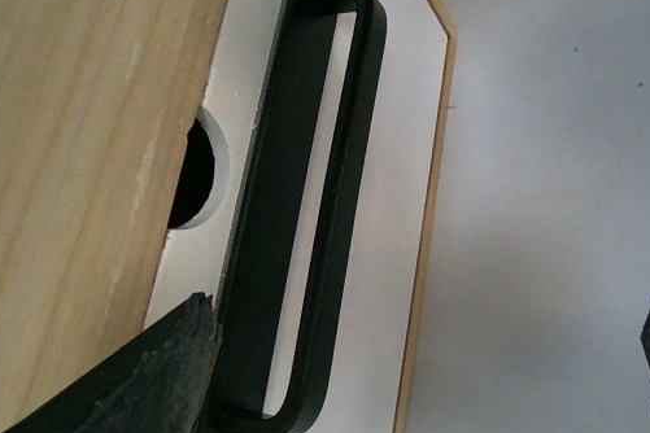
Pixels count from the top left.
Please say distance from gripper finger tip until the handle seen at (232,424).
0.090 m
